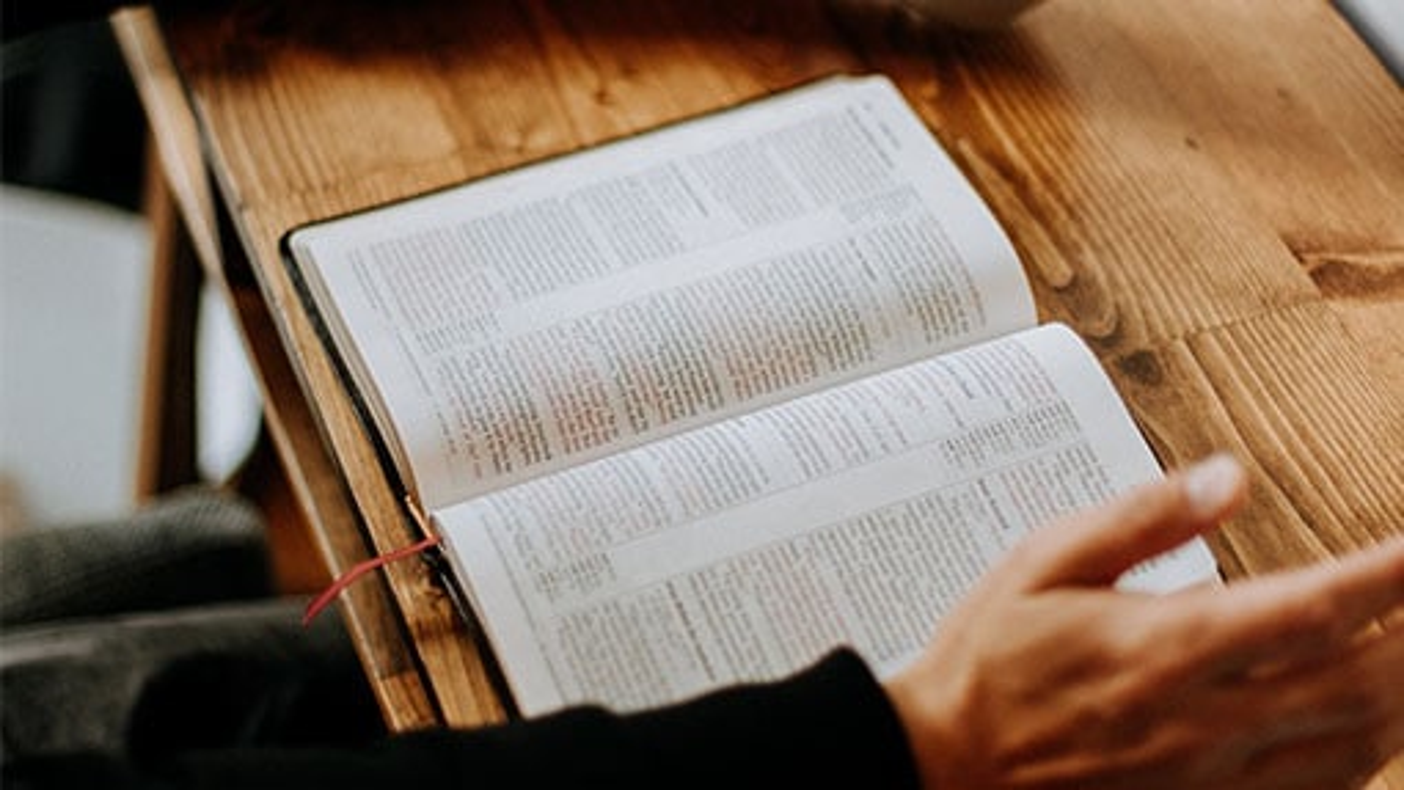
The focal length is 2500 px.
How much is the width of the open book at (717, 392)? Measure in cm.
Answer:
23.7
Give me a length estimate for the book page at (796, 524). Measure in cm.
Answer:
19.4
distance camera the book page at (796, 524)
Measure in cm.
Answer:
71.5
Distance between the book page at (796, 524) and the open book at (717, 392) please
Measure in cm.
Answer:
5.6
